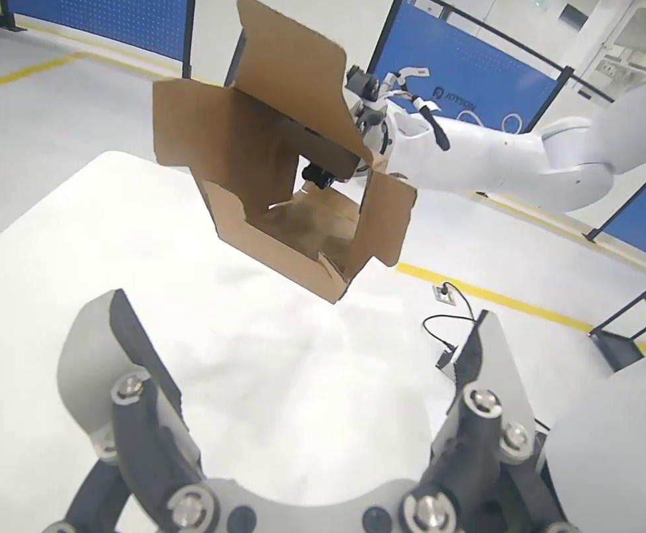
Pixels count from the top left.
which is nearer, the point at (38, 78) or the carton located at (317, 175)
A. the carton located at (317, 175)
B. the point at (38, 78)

A.

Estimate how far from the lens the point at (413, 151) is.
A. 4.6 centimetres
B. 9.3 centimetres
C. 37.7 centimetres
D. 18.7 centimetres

C.

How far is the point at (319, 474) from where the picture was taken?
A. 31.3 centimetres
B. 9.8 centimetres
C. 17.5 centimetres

A.

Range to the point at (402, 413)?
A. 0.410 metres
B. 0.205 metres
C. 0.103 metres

A.

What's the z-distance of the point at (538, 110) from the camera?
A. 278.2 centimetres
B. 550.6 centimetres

A.

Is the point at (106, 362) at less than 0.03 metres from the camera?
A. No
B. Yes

A.

